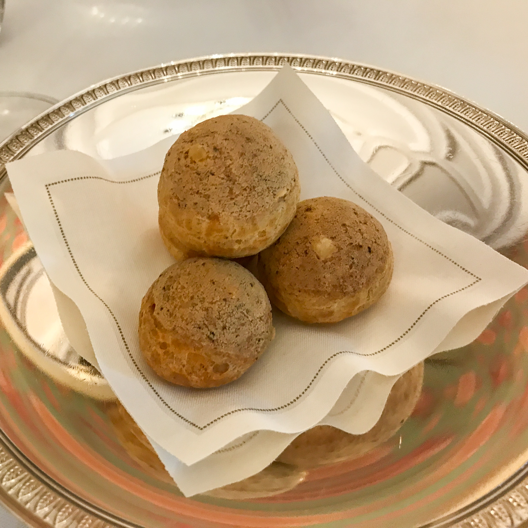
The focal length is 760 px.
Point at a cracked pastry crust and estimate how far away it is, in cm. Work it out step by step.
Position in the image: (226, 189)
Endpoints: (170, 252), (274, 133)
Span in the image = √((274 - 170)² + (252 - 133)²) = 158 px
Physical span ≈ 4.6 cm
Depth = focal length · physical span / span in the image = 760 · 4.6 / 158 = 22.1 cm
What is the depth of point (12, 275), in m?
0.254
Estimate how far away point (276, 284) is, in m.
0.233
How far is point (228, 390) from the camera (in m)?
0.217
